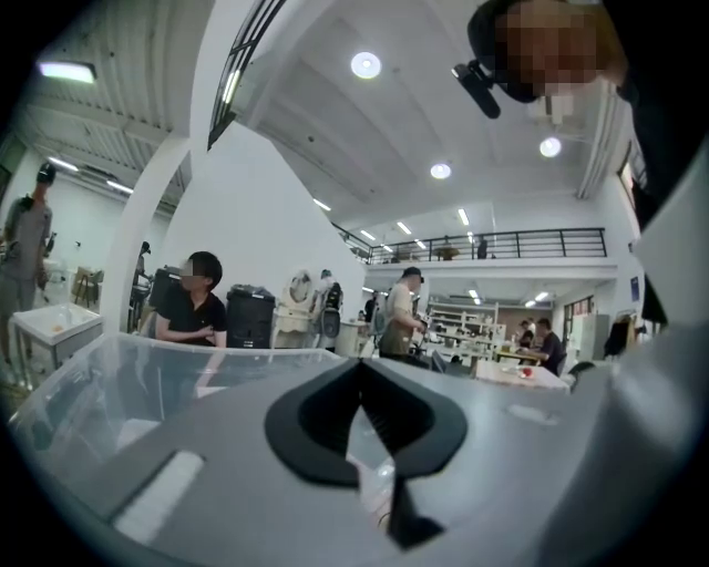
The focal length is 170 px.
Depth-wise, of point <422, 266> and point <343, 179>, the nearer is point <422, 266>.
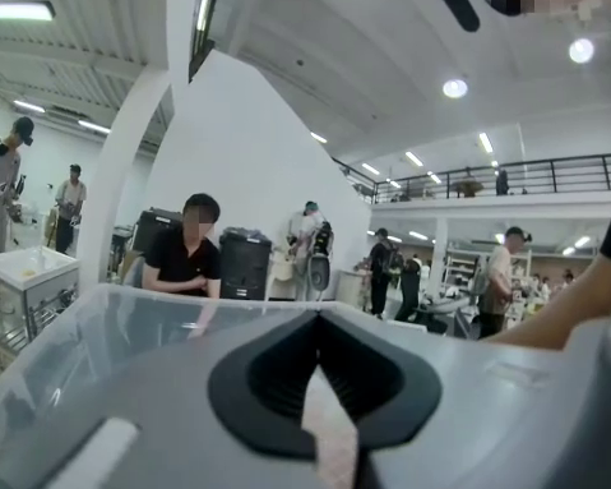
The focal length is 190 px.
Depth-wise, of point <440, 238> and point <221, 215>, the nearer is point <221, 215>.
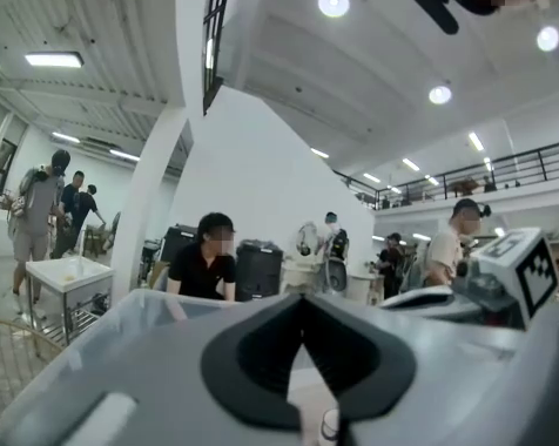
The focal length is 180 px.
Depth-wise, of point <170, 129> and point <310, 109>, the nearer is point <170, 129>.
